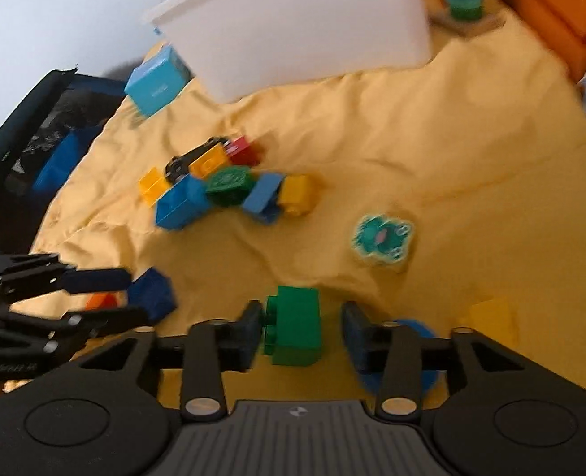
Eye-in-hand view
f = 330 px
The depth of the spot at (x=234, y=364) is 9.8 centimeters.
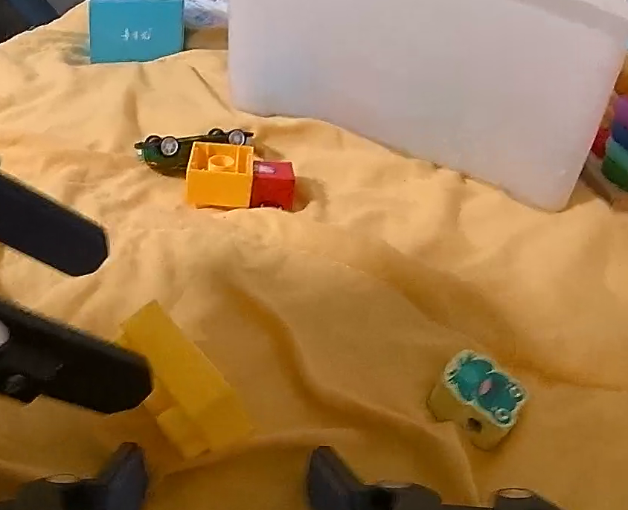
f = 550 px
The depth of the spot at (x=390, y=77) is 31.1 centimeters.
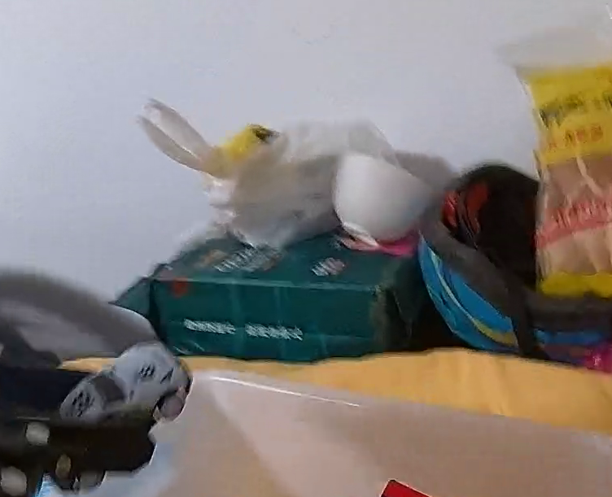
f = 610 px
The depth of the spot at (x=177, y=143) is 49.2 centimeters.
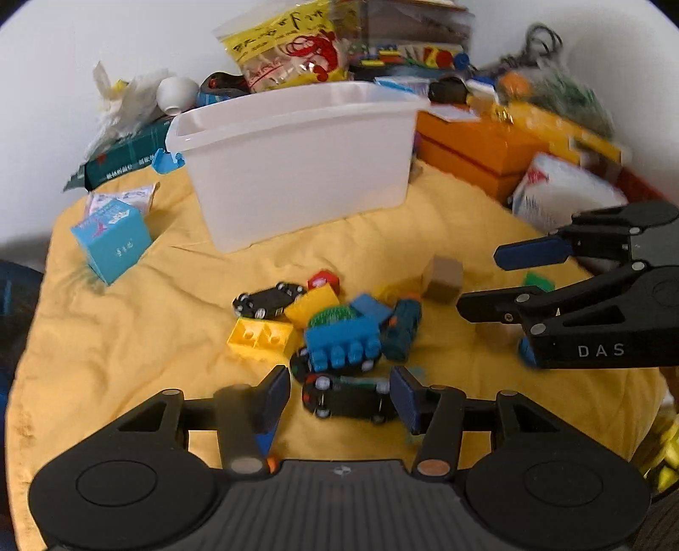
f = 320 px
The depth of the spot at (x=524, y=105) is 37.4 centimeters.
